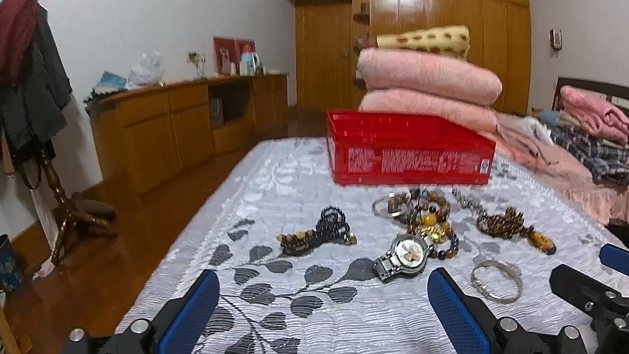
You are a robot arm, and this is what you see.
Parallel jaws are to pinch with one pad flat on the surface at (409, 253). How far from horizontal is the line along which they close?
around 56°
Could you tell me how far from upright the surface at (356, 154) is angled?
around 1°
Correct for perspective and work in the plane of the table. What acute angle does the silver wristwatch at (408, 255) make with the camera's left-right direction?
around 17°
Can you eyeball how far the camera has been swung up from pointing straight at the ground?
around 68°
